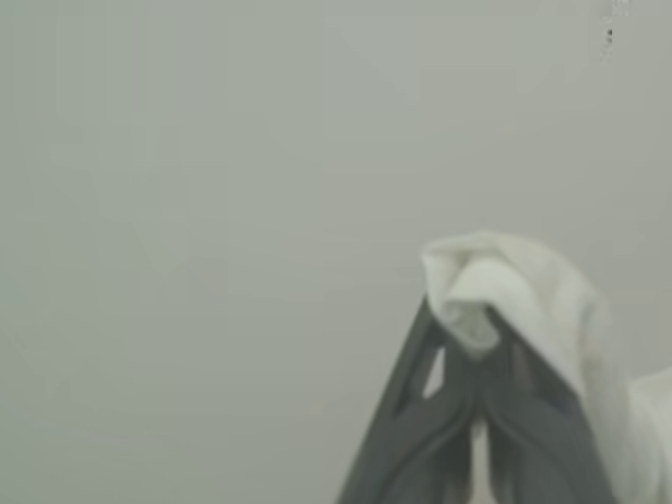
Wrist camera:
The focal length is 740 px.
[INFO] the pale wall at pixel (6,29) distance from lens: 552 millimetres
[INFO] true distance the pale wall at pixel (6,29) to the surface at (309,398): 323 millimetres
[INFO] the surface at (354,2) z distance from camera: 525 millimetres
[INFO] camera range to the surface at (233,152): 541 millimetres
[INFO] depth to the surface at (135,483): 578 millimetres
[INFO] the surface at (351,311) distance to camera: 540 millimetres
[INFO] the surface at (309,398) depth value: 552 millimetres
